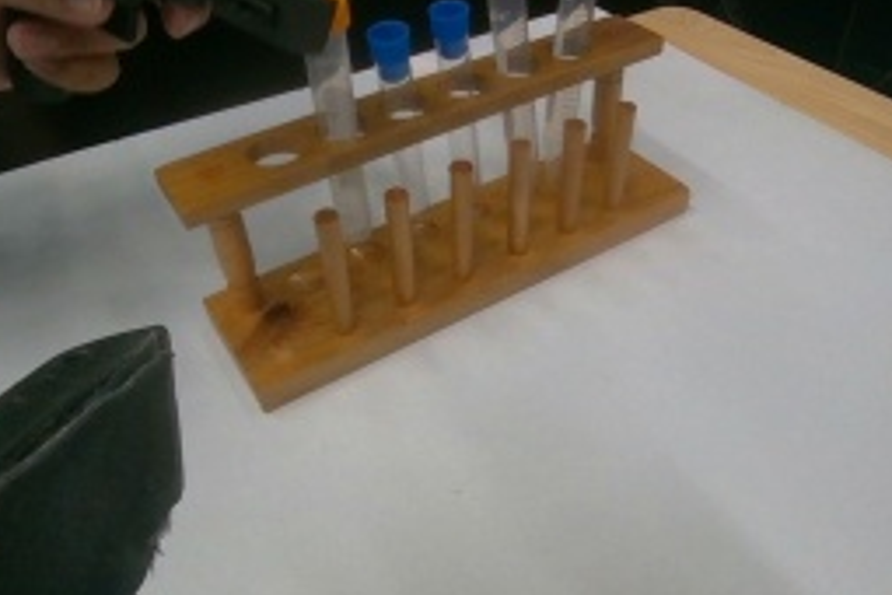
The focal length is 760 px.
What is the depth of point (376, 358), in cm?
33.1
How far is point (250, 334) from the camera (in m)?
0.328
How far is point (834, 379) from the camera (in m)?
0.315
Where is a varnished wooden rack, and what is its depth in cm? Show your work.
Pixel: (313, 316)
Opposite edges: (230, 282), (632, 129)
Size in the image = sqrt((632 - 230)^2 + (282 - 129)^2) = 430 px
Physical size: about 19.4 cm
Distance from the camera = focal length * physical size / size in the image = 760 * 19.4 / 430 = 34.3 cm
